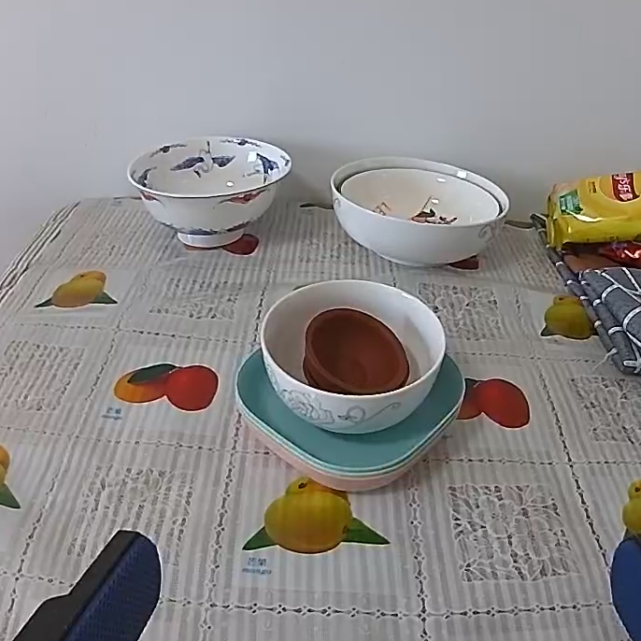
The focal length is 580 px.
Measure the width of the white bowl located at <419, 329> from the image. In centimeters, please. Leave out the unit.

12.0

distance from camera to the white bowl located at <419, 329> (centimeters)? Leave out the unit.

40.6

